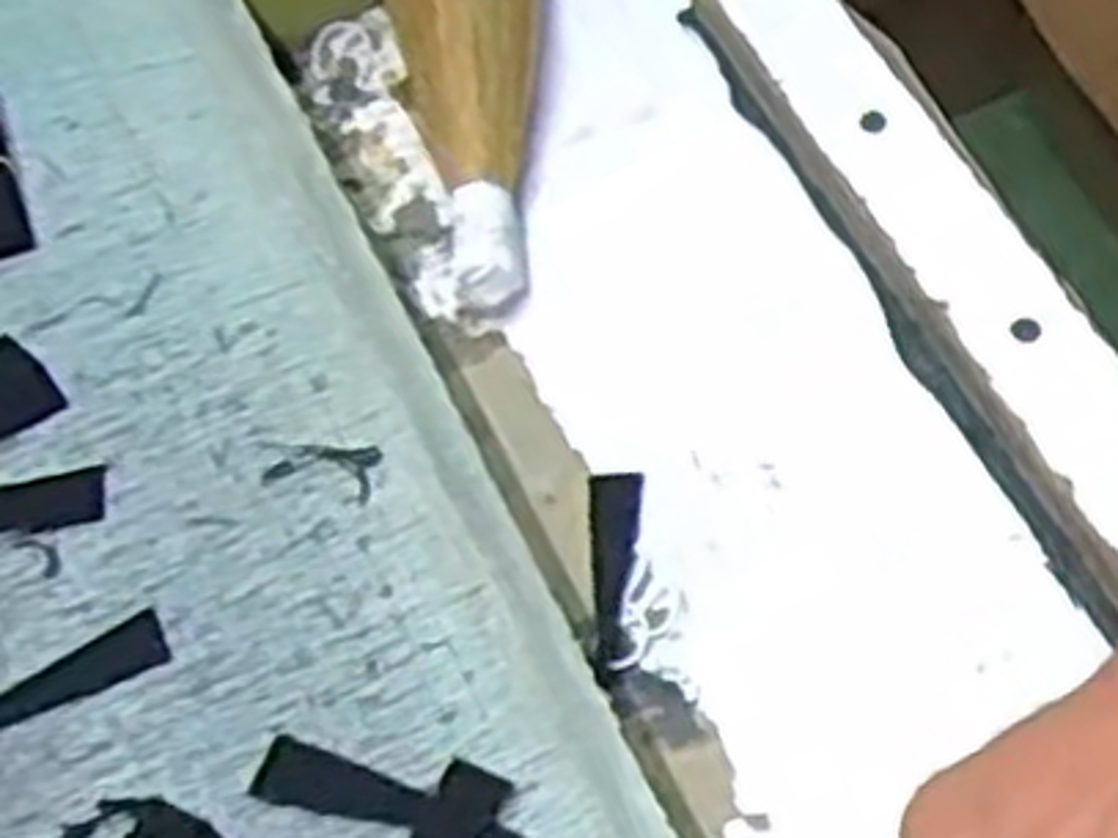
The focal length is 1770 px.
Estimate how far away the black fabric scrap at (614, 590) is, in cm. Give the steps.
Edge pixels: (610, 473), (610, 686)
True size ≈ 5.6 cm
Apparent size = 686 - 473 = 213 px
Depth = focal length × true size / apparent size = 1770 × 5.6 / 213 = 46.5 cm
